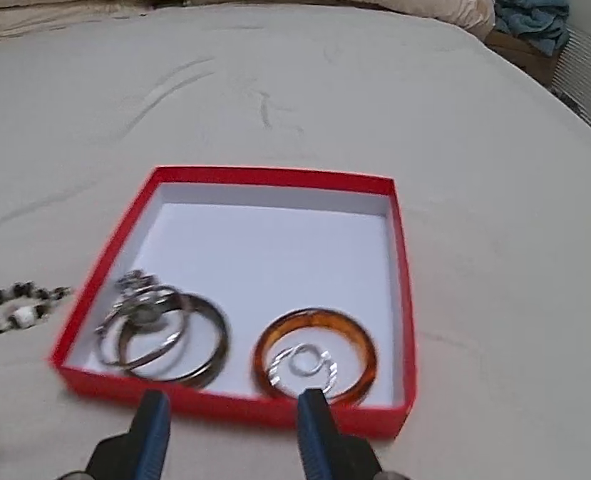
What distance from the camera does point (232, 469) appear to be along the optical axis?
20.8cm

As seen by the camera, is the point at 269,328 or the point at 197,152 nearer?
the point at 269,328

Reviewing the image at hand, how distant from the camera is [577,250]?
0.36m

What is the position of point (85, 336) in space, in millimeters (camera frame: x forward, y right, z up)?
(253, -134, -61)

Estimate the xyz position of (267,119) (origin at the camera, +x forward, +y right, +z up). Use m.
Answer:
(0.523, -0.031, 0.148)

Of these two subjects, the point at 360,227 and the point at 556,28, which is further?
the point at 556,28

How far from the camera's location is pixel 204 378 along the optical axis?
243 mm

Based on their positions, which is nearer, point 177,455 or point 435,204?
point 177,455

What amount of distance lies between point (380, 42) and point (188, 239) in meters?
0.71

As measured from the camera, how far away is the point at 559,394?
0.810 feet

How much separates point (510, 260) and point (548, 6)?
4.820 ft

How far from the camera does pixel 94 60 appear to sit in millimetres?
768

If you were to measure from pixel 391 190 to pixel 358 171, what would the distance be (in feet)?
0.34

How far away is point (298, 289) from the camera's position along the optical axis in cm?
30.4

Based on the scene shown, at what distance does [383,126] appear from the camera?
0.52 metres

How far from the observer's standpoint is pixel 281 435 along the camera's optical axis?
0.22 metres

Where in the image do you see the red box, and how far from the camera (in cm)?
(408, 306), 25.1 cm

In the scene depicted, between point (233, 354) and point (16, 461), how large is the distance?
15.3 centimetres
